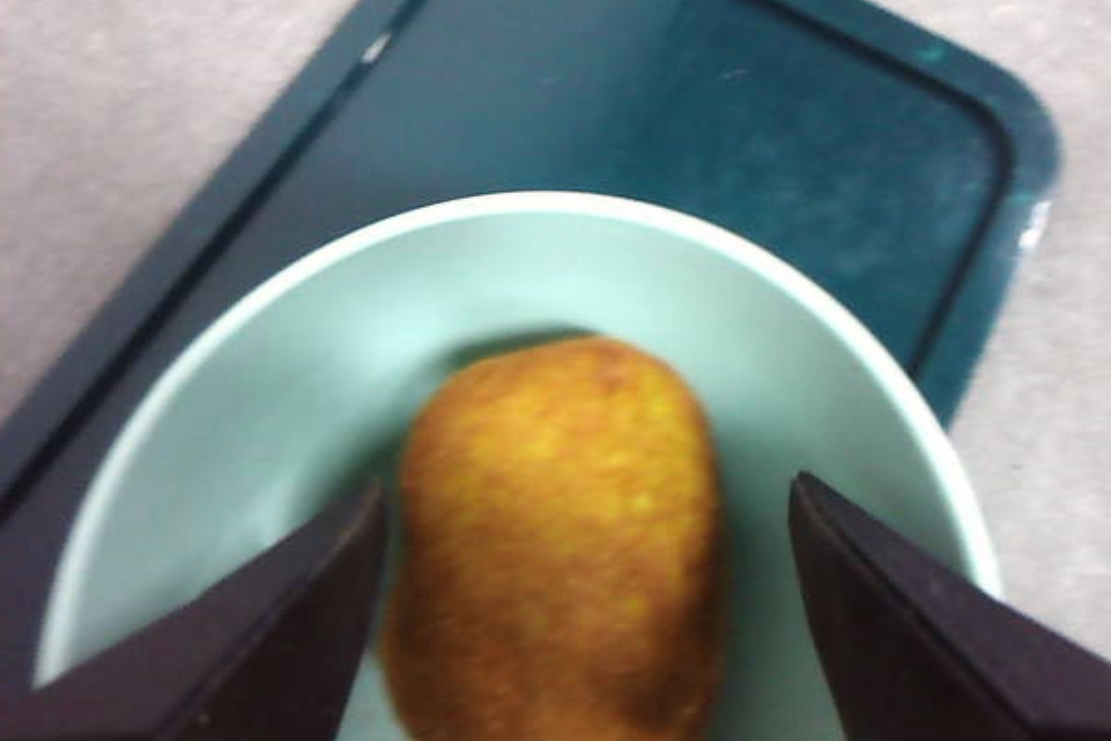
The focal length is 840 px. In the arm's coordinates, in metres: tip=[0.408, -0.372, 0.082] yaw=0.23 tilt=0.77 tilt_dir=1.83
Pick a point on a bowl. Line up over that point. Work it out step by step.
Bowl: pixel (291, 401)
Spot straight below the gripper: (598, 501)
Gap right in the image ~ -0.050 m
Gap up in the image ~ 0.018 m
Image right, in the arm's axes = (cos(yaw), sin(yaw)) = (cos(0.23), sin(0.23)) = (0.974, 0.228)
Image up, in the arm's axes = (-sin(yaw), cos(yaw)) = (-0.228, 0.974)
Move = gap right * image right + gap up * image up = -0.050 * (0.974, 0.228) + 0.018 * (-0.228, 0.974) = (-0.053, 0.006) m
Goal = tip + move = (0.408, -0.372) + (-0.053, 0.006) = (0.355, -0.366) m
Distance to move = sqrt((-0.053)**2 + 0.006**2) = 0.053 m
Lined up already (within 0.02 m)? 0.053 >= 0.02, so no
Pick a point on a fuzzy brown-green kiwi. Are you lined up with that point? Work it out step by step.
Fuzzy brown-green kiwi: pixel (554, 614)
Spot straight below the gripper: (598, 501)
Gap right in the image ~ -0.007 m
Gap up in the image ~ -0.015 m
Image right, in the arm's axes = (cos(yaw), sin(yaw)) = (cos(0.23), sin(0.23)) = (0.974, 0.228)
Image up, in the arm's axes = (-sin(yaw), cos(yaw)) = (-0.228, 0.974)
Move = gap right * image right + gap up * image up = -0.007 * (0.974, 0.228) + (-0.015) * (-0.228, 0.974) = (-0.003, -0.016) m
Goal = tip + move = (0.408, -0.372) + (-0.003, -0.016) = (0.405, -0.388) m
Distance to move = sqrt((-0.003)**2 + (-0.016)**2) = 0.016 m
Lined up (within 0.02 m)? 0.016 < 0.02, so yes
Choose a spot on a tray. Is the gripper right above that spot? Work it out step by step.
Tray: pixel (567, 34)
Spot straight below the gripper: (598, 501)
Gap right in the image ~ -0.009 m
Gap up in the image ~ 0.121 m
Image right, in the arm's axes = (cos(yaw), sin(yaw)) = (cos(0.23), sin(0.23)) = (0.974, 0.228)
Image up, in the arm's axes = (-sin(yaw), cos(yaw)) = (-0.228, 0.974)
Move = gap right * image right + gap up * image up = -0.009 * (0.974, 0.228) + 0.121 * (-0.228, 0.974) = (-0.036, 0.116) m
Goal = tip + move = (0.408, -0.372) + (-0.036, 0.116) = (0.372, -0.256) m
Distance to move = sqrt((-0.036)**2 + 0.116**2) = 0.121 m
Lined up (within 0.02 m)? 0.121 >= 0.02, so no
